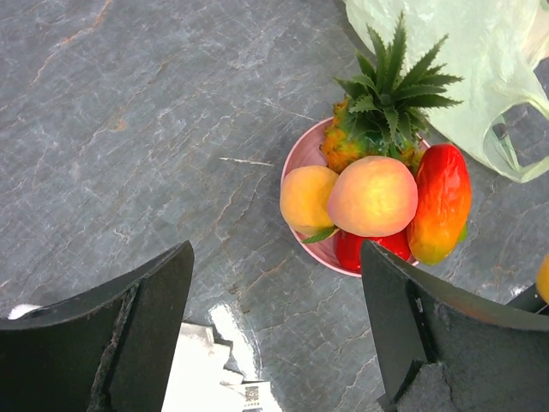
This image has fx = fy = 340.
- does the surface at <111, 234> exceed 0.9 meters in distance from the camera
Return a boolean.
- False
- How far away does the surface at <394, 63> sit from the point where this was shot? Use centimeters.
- The camera is separated from the surface at <394, 63> by 26.3 centimeters.
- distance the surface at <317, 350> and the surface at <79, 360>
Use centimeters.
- The distance from the surface at <317, 350> to the surface at <79, 360> is 34.9 centimeters.
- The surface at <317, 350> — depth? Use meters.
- The surface at <317, 350> appears at a camera distance of 0.377 meters.
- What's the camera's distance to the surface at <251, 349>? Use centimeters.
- The depth of the surface at <251, 349> is 37.4 centimeters.
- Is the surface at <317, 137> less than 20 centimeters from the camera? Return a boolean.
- False
